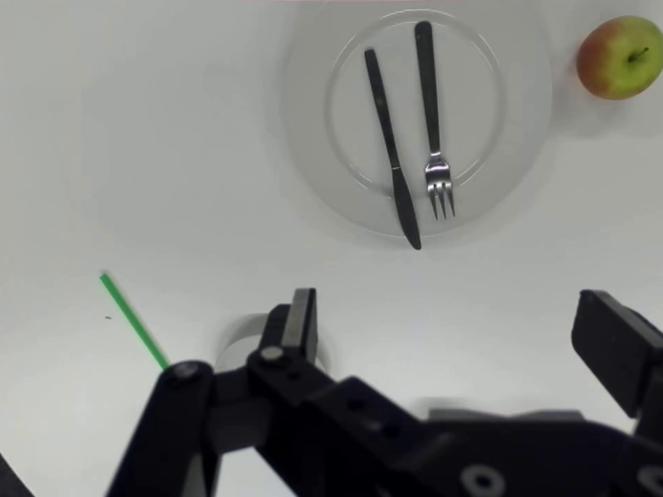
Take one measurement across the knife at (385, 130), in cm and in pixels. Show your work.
Actual size ≈ 20.1 cm
Opposite edges: (366, 50), (414, 248)
Apparent size = √((414 - 366)² + (248 - 50)²) = 204 px
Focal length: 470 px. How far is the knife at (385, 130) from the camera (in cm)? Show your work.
Distance from the camera = focal length × actual size / apparent size = 470 × 20.1 / 204 = 46.3 cm
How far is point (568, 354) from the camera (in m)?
0.569
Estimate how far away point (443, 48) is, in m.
0.450
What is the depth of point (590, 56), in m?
0.410
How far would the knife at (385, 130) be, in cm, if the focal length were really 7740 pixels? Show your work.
Distance from the camera = focal length × actual size / apparent size = 7740 × 20.1 / 204 = 762.6 cm
